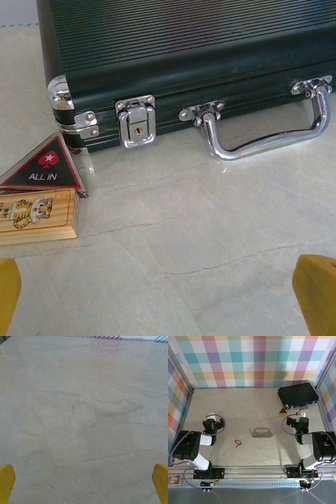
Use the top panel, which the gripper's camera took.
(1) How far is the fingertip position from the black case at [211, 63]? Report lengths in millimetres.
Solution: 143 millimetres
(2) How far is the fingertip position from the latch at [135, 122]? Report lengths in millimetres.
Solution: 119 millimetres
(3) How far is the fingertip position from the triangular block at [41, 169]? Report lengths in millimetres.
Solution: 138 millimetres
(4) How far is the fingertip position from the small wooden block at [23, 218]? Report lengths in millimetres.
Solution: 108 millimetres
